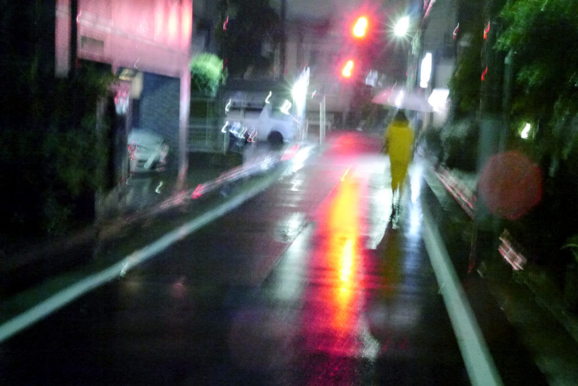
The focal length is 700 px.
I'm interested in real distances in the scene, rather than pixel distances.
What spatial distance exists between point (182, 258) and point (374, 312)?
3242 millimetres

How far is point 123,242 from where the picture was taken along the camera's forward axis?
10.3 meters

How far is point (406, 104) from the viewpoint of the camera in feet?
86.8

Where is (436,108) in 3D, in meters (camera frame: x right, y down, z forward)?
(7.71, -4.41, 36.50)

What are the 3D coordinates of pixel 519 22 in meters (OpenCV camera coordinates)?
(2.89, -2.14, 8.77)

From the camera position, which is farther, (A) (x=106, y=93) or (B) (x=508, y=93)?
(A) (x=106, y=93)

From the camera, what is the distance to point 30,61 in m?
10.5

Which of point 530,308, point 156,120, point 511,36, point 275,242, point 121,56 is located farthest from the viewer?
point 156,120

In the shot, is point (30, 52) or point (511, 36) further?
point (30, 52)

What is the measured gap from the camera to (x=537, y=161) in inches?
376

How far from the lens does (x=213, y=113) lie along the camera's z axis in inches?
1070

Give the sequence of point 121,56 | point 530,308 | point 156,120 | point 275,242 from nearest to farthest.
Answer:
point 530,308, point 275,242, point 121,56, point 156,120

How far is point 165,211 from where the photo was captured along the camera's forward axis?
1329 cm

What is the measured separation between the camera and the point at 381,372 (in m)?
5.32

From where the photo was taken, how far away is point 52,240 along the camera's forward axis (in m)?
9.74

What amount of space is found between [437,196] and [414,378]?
12614mm

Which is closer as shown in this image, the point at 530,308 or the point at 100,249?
the point at 530,308

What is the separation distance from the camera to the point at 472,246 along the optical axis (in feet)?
31.7

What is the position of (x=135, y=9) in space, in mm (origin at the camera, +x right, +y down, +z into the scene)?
(-3486, -4179, 15891)

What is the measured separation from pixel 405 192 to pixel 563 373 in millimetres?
12545

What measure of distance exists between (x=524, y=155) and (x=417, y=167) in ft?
50.9

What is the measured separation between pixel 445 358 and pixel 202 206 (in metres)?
8.97

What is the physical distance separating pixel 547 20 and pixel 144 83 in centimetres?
1483
